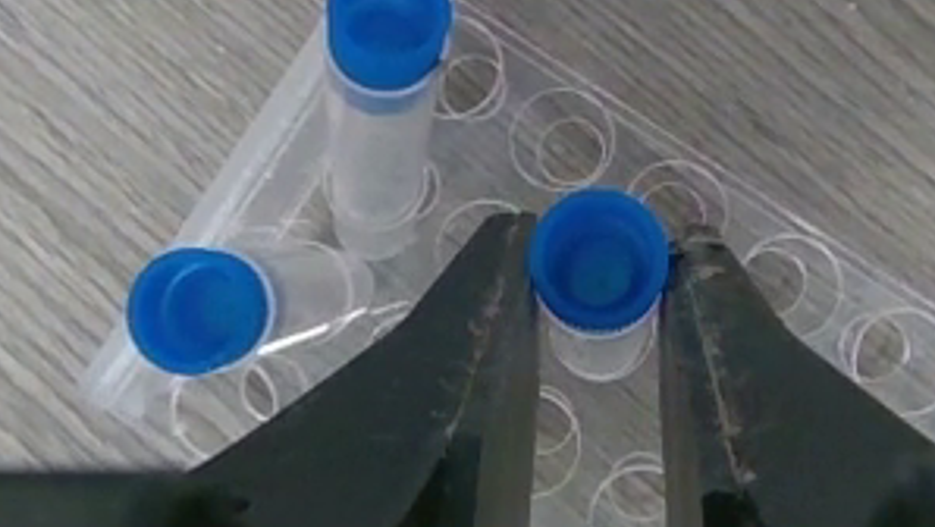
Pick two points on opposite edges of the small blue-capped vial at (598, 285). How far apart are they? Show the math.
True size ≈ 1.2 cm
Opposite edges: (531, 285), (663, 285)
Size in pixels = 663 - 531 = 132 px
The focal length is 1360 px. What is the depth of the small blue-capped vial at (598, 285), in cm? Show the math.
Distance from the camera = focal length * true size / size in pixels = 1360 * 1.2 / 132 = 12.4 cm
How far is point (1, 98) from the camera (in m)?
0.224
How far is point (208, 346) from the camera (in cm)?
13.4
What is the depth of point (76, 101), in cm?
22.4
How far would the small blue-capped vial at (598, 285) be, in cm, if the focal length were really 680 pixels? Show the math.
Distance from the camera = focal length * true size / size in pixels = 680 * 1.2 / 132 = 6.2 cm
